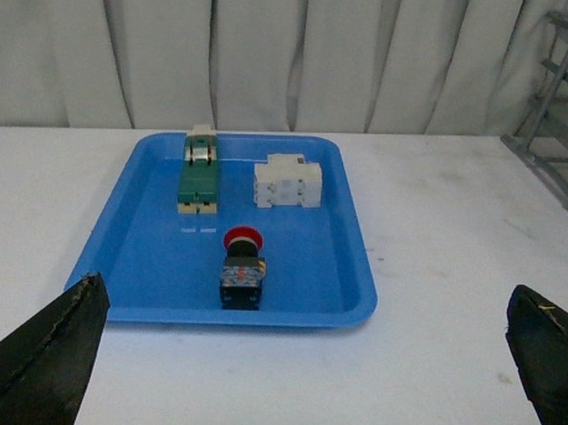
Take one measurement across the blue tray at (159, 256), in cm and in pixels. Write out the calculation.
Real size ≈ 26.2 cm
Opposite edges: (96, 226), (360, 233)
Size in pixels = √((360 − 96)² + (233 − 226)²) = 264 px
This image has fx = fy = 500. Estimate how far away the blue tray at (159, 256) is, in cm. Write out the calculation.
Depth = focal length × real size ÷ size in pixels = 500 × 26.2 ÷ 264 = 49.6 cm
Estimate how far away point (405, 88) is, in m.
0.696
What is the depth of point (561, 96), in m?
0.658
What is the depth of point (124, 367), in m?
0.390
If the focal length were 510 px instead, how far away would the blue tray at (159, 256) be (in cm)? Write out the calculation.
Depth = focal length × real size ÷ size in pixels = 510 × 26.2 ÷ 264 = 50.6 cm
